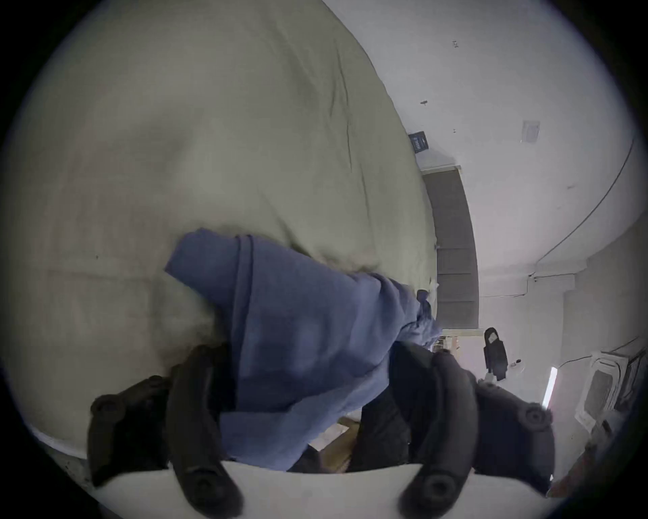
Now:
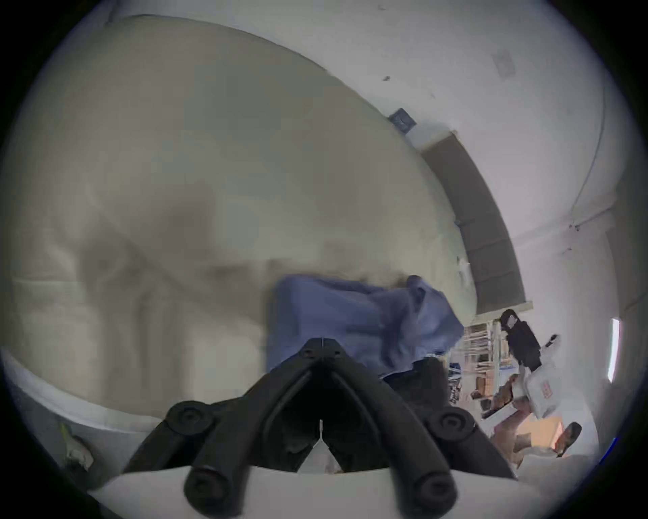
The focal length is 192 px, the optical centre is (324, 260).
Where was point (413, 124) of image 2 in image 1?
[426, 147]
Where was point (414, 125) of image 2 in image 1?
[426, 149]
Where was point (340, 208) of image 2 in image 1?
[390, 223]
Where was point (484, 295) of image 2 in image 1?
[441, 314]
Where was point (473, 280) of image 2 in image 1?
[436, 300]
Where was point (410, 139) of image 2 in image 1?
[418, 159]
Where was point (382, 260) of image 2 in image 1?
[401, 272]
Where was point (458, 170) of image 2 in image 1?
[450, 202]
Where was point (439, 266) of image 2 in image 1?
[421, 282]
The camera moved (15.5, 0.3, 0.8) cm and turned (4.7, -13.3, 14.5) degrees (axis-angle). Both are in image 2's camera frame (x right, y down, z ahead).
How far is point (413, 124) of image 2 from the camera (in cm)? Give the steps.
Match in image 1: (426, 147)
Lens distortion: too large to triangulate
Estimated depth ≈ 98.4 cm
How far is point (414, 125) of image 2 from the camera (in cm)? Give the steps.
Match in image 1: (426, 149)
Lens distortion: too large to triangulate
Estimated depth ≈ 99.4 cm
